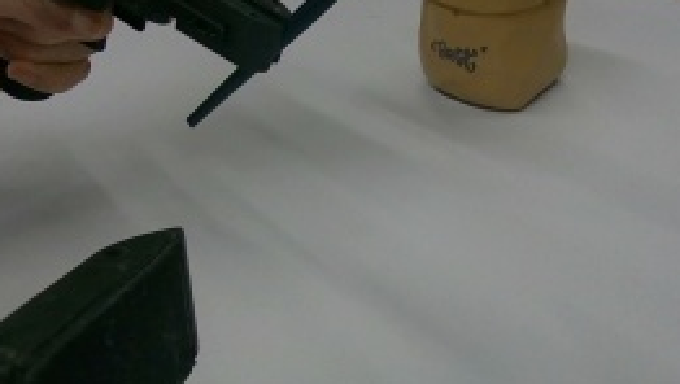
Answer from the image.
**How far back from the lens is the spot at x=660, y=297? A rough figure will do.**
190 millimeters

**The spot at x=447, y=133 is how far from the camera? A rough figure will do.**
301 millimeters

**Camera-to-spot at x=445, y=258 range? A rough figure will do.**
231 millimeters

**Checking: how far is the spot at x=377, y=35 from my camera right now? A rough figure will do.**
418 millimeters

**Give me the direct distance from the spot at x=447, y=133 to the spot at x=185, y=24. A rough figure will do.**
140 millimeters

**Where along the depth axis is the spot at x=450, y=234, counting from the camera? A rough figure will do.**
241 millimeters

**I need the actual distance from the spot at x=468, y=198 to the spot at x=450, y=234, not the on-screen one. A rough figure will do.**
25 millimeters

